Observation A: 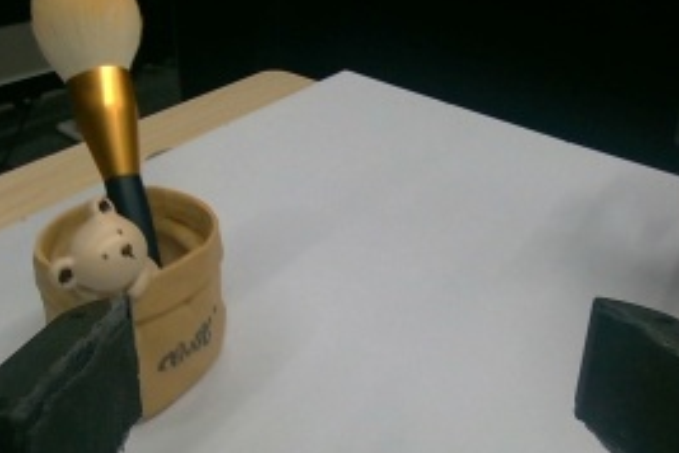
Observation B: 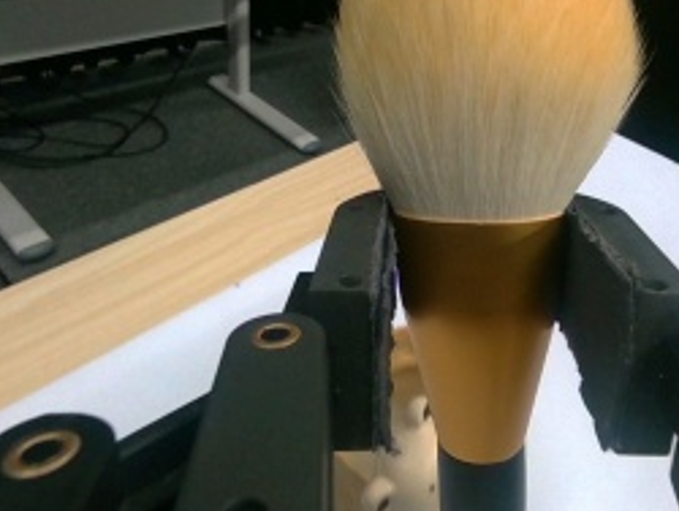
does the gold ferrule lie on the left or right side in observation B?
right

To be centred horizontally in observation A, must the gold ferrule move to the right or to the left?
right

